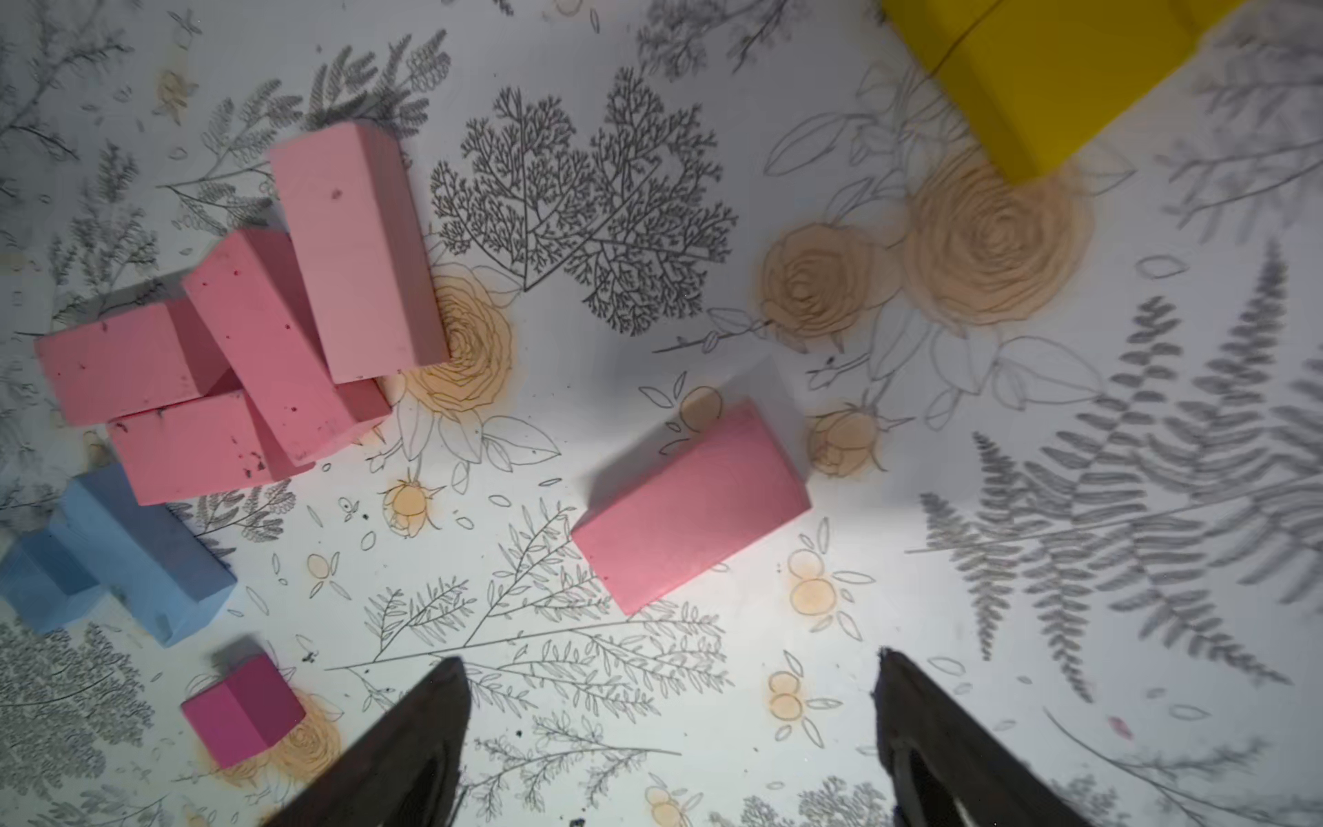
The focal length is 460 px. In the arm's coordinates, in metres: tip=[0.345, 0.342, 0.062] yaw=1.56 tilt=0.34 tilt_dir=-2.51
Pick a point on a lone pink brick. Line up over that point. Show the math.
Lone pink brick: pixel (692, 508)
Spot straight below the gripper: (696, 589)
Error right in the image: about -0.001 m
Error up in the image: about 0.022 m
Image right, in the arm's axes = (cos(yaw), sin(yaw)) = (cos(1.56), sin(1.56)) = (0.011, 1.000)
Image up, in the arm's axes = (-sin(yaw), cos(yaw)) = (-1.000, 0.011)
Move = error right * image right + error up * image up = -0.001 * (0.011, 1.000) + 0.022 * (-1.000, 0.011) = (-0.022, -0.001) m
Goal = tip + move = (0.345, 0.342) + (-0.022, -0.001) = (0.323, 0.341) m
Distance to move = sqrt((-0.022)^2 + (-0.001)^2) = 0.022 m
Lined up already (within 0.02 m)? 0.022 >= 0.02, so no
